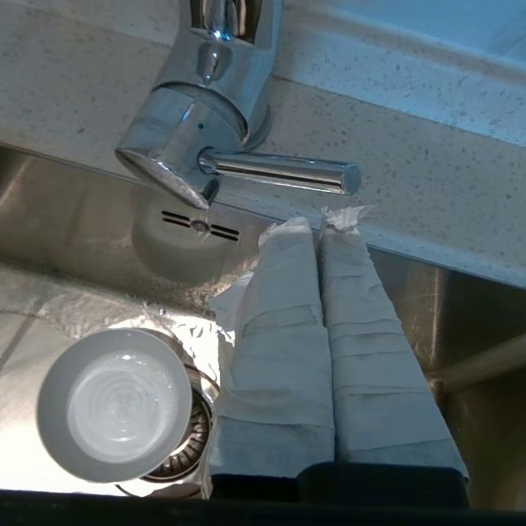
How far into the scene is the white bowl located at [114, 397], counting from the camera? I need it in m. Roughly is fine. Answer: Approximately 0.41 m.
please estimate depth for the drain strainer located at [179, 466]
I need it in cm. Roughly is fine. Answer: The drain strainer located at [179, 466] sits about 40 cm away.
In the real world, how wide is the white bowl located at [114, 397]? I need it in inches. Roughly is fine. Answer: 5 in wide.
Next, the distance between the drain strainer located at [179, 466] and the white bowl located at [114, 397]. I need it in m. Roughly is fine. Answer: 0.08 m
